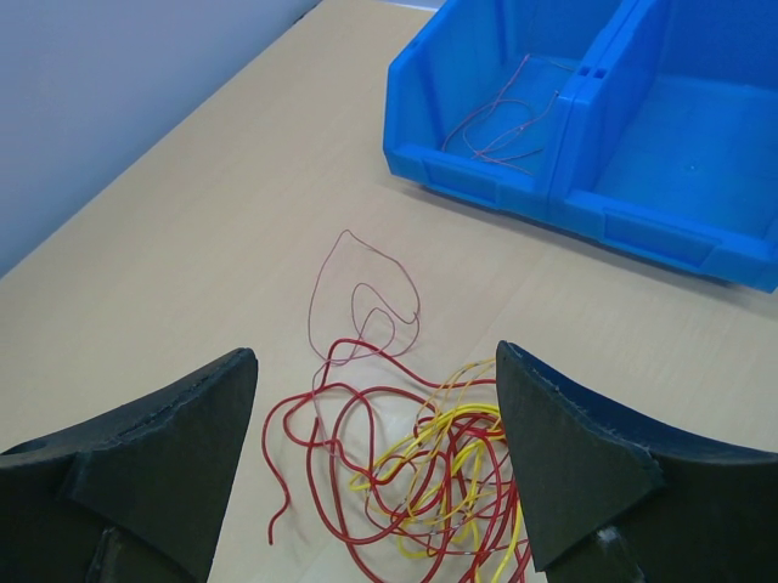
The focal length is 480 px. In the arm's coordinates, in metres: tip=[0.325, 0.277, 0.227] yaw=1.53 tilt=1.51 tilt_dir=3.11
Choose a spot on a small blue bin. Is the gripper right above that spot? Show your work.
Small blue bin: pixel (638, 108)
Where the gripper would land: (458, 500)
Offset right in the image ≈ 0.197 m
Offset up in the image ≈ 0.318 m
Image right, in the arm's axes = (cos(yaw), sin(yaw)) = (cos(1.53), sin(1.53)) = (0.041, 0.999)
Image up, in the arm's axes = (-sin(yaw), cos(yaw)) = (-0.999, 0.041)
Move = offset right · image right + offset up · image up = 0.197 · (0.041, 0.999) + 0.318 · (-0.999, 0.041) = (-0.310, 0.210) m
Goal = tip + move = (0.325, 0.277) + (-0.310, 0.210) = (0.015, 0.487) m
Distance to move = √((-0.310)² + 0.210²) = 0.374 m
Lined up (within 0.02 m)? 0.374 ≥ 0.02, so no
